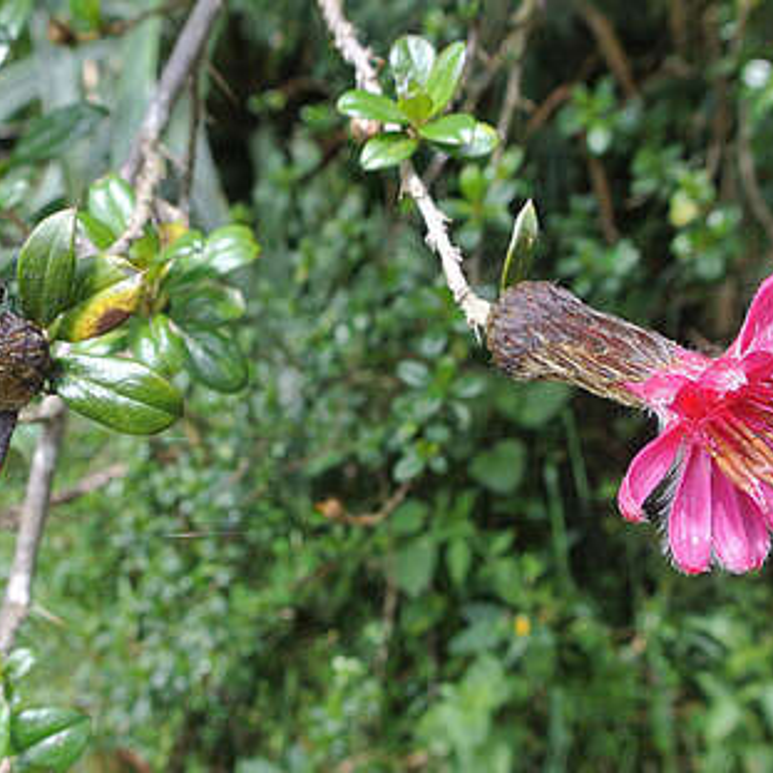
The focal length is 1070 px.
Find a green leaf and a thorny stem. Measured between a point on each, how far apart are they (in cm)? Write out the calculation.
Green leaf: at (118, 393), depth: about 15.4 cm
Thorny stem: at (28, 535), depth: about 19.9 cm
Difference in the image plane: about 3.5 cm
Depth difference = 19.9 - 15.4 = 4.5 cm
Distance = sqrt(difference in the image plane^2 + depth difference^2) = sqrt(3.5^2 + 4.5^2) = 5.7 cm
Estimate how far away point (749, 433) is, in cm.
14.5
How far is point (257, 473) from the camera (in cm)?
29.4
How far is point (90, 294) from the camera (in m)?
0.16
